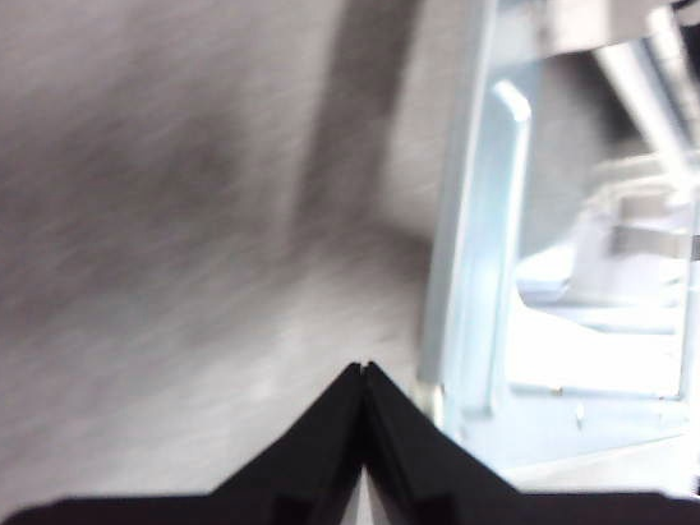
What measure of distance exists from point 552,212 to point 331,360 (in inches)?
5.43

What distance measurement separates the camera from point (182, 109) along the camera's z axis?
0.13 metres

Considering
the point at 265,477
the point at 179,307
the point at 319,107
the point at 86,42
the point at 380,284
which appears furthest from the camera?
the point at 380,284

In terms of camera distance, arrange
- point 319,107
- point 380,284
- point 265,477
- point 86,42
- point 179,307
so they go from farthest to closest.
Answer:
point 380,284
point 319,107
point 179,307
point 86,42
point 265,477

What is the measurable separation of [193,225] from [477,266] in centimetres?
9.6

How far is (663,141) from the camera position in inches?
12.52

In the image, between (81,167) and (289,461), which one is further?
(81,167)

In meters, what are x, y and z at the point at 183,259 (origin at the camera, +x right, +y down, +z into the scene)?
(-0.038, -0.001, 0.135)

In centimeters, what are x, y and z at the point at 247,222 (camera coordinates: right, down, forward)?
(-2.6, -1.0, 14.8)

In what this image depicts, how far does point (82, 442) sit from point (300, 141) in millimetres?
90

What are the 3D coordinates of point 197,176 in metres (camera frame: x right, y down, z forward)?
(-0.035, -0.020, 0.135)

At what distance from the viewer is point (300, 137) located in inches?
6.22

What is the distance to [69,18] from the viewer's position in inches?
4.30

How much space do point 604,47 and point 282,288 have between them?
0.568ft

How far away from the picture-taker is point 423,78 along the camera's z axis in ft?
0.65

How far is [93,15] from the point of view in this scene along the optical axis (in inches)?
4.43

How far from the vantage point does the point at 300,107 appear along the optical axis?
0.16 m

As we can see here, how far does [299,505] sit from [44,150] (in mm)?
82

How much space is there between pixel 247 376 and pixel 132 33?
8.6cm

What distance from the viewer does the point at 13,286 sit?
10.8cm

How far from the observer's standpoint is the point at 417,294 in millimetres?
213

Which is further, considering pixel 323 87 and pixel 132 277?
pixel 323 87

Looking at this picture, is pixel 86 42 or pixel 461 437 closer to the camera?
pixel 86 42
